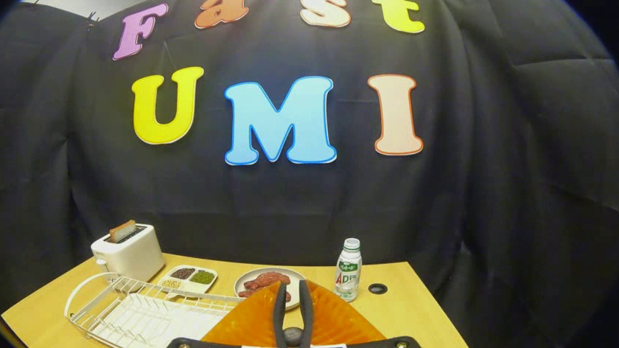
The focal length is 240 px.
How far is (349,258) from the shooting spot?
0.505 m

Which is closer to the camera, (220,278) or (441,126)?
(220,278)

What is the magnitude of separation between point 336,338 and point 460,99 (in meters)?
0.904

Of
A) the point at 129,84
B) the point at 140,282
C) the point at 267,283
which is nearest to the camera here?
the point at 140,282

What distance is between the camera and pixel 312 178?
2.399 ft

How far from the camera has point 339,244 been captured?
753 millimetres

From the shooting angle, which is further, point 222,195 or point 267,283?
point 222,195

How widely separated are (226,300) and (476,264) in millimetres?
828

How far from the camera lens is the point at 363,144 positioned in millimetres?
720

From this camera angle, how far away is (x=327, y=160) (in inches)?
28.47

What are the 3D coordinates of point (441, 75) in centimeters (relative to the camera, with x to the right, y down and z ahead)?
(46.9, -40.3, 69.7)

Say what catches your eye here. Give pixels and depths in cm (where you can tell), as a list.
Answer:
- orange plate (250, 324)
- rack (140, 317): 36.1 cm

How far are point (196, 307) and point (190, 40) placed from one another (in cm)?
98.0

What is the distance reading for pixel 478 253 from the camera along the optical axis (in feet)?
2.181

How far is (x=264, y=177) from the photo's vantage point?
28.86 inches

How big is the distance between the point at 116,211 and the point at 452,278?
1.399 meters

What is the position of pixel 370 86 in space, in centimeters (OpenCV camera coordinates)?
(19.4, -31.7, 70.4)

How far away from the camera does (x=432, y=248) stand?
30.86 inches
